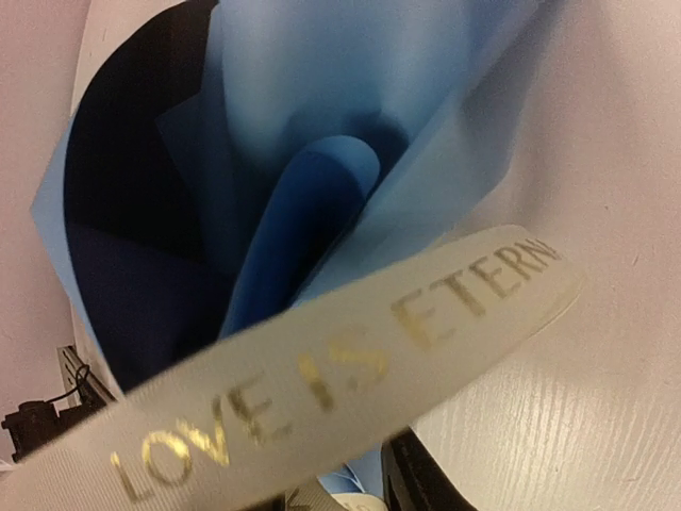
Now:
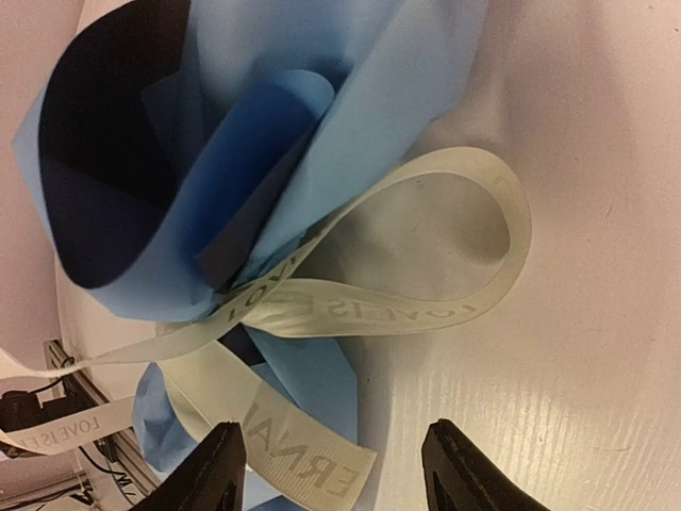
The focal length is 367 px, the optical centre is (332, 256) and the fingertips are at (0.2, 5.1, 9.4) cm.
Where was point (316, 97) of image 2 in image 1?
[362, 171]
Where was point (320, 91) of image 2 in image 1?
[366, 163]
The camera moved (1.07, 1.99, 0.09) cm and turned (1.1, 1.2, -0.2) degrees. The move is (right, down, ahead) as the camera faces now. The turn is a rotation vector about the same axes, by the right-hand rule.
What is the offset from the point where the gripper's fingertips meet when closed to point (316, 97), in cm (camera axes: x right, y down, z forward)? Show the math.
In image 1: (362, 171)
Lens distortion: too large to triangulate
Depth ~ 8.4 cm
Right of the camera ~ -0.4 cm
Down from the camera ~ -3.9 cm
From the fingertips = (right, down, depth) - fingertips = (-0.4, -3.9, 8.4) - (0.2, 5.1, 9.4) = (-0.6, -9.0, -1.0) cm
Between the fingers? no
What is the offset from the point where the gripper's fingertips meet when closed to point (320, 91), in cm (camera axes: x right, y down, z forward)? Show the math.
In image 1: (366, 163)
Lens distortion: too large to triangulate
Depth ~ 8.5 cm
Right of the camera ~ -0.3 cm
Down from the camera ~ -4.1 cm
From the fingertips = (right, down, depth) - fingertips = (-0.3, -4.1, 8.5) - (0.2, 5.1, 9.4) = (-0.5, -9.2, -0.9) cm
Between the fingers? no
